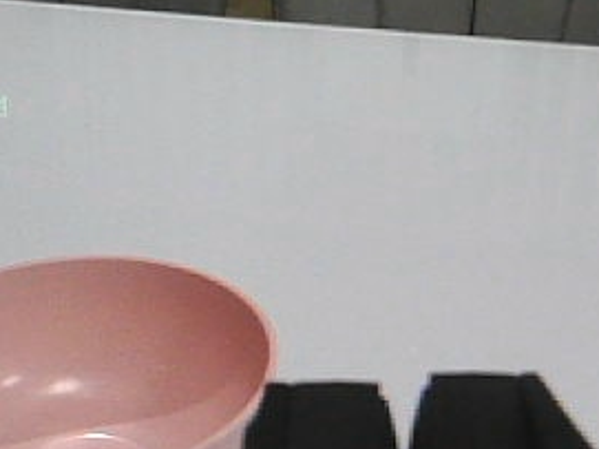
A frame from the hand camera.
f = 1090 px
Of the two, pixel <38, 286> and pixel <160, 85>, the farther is pixel <160, 85>.
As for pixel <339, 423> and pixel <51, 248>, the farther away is pixel <51, 248>.
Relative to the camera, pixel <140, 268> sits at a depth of 42 cm.
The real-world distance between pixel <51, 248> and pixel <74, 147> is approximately 13 cm.
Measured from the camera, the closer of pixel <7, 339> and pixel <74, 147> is pixel <7, 339>.
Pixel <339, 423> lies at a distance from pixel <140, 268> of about 32 cm.
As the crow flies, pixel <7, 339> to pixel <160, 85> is 39 cm.
